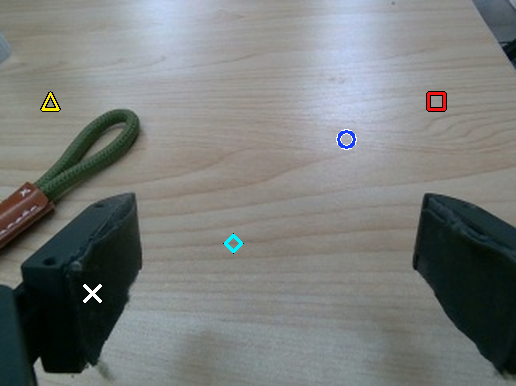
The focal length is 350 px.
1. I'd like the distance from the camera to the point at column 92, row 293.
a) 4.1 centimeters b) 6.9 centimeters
b) 6.9 centimeters
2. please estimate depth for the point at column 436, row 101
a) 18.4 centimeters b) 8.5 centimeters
a) 18.4 centimeters
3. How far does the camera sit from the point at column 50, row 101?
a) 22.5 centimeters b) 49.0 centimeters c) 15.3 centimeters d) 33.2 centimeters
a) 22.5 centimeters
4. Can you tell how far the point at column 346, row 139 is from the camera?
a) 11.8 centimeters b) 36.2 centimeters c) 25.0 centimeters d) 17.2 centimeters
d) 17.2 centimeters
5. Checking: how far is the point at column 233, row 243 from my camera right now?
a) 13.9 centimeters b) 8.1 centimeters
a) 13.9 centimeters
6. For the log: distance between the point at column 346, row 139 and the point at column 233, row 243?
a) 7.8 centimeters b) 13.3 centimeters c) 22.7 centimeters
a) 7.8 centimeters
